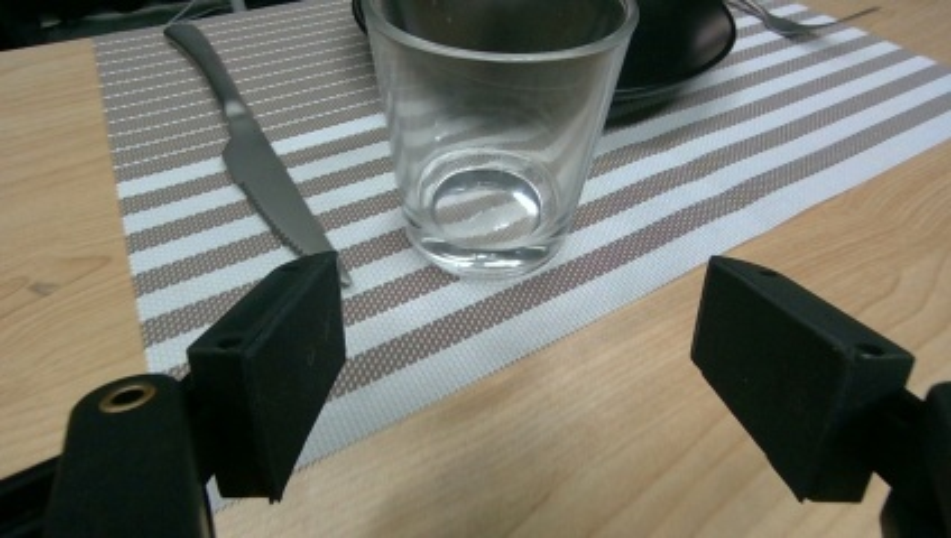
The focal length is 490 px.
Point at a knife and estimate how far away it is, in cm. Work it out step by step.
Location: (252, 162)
Opposite edges: (223, 154), (261, 131)
Apparent size = √((261 - 223)² + (154 - 131)²) = 44 px
True size ≈ 2.0 cm
Distance from the camera = focal length × true size / apparent size = 490 × 2.0 / 44 = 22.3 cm
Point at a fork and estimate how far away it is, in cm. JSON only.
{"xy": [777, 23], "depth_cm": 32.7}
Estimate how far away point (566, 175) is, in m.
0.145
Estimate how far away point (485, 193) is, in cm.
14.4
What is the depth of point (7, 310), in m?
0.163
